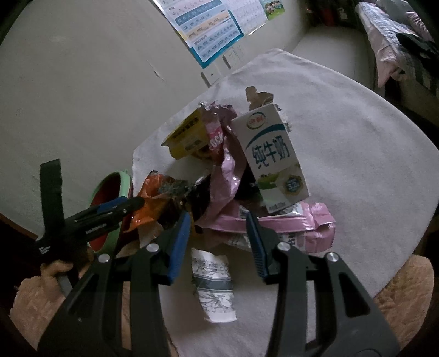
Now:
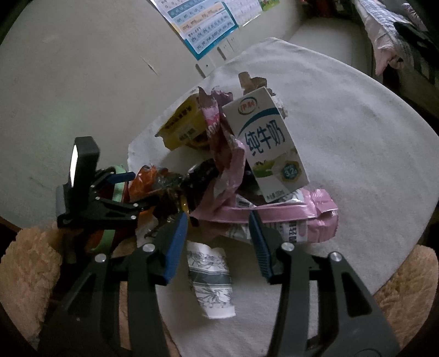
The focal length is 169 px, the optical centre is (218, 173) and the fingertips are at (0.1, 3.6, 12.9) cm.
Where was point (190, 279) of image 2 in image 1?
[194, 284]
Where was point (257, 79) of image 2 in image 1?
[264, 93]
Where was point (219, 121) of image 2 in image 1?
[223, 134]
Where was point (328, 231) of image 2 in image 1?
[325, 242]
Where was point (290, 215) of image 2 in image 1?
[290, 226]
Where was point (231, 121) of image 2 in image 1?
[239, 135]
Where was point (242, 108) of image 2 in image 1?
[251, 122]
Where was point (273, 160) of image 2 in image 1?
[277, 173]
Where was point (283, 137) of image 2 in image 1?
[287, 152]
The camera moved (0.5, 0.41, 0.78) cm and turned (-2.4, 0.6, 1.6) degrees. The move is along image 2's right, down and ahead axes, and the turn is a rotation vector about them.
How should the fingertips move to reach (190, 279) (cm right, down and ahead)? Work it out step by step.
Same point in image 1: (194, 284)
Lens distortion: too large to triangulate
Depth: about 14.7 cm
Right of the camera: about -2.9 cm
Down from the camera: about 10.9 cm
Offset = (right, down, depth) - fingertips = (-2.9, 10.9, 14.7) - (0.1, 3.6, 12.9) = (-3.0, 7.3, 1.8) cm
Would the fingertips close on that exact spot? no
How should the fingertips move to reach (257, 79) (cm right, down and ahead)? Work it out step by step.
Same point in image 1: (264, 93)
Lens distortion: too large to triangulate
Depth: about 18.0 cm
Right of the camera: about 4.8 cm
Down from the camera: about -11.5 cm
Offset = (right, down, depth) - fingertips = (4.8, -11.5, 18.0) - (0.1, 3.6, 12.9) = (4.7, -15.1, 5.1) cm
Would the fingertips close on that exact spot? no
